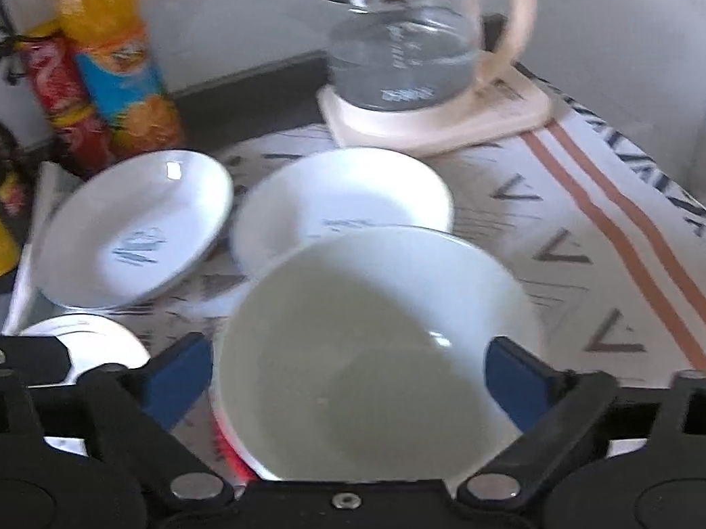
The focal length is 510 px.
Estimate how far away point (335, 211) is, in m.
0.443
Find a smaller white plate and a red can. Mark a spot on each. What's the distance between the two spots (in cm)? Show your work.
Smaller white plate: pixel (340, 190), depth ≈ 45.5 cm
Red can: pixel (51, 67), depth ≈ 45.9 cm
Gap in the image plane ≈ 34.0 cm
Depth gap = 45.9 - 45.5 = 0.4 cm
Total distance = √(gap in the image plane² + depth gap²) = √(34.0² + 0.4²) = 34.0 cm
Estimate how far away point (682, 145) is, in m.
0.916
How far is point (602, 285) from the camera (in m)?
0.345
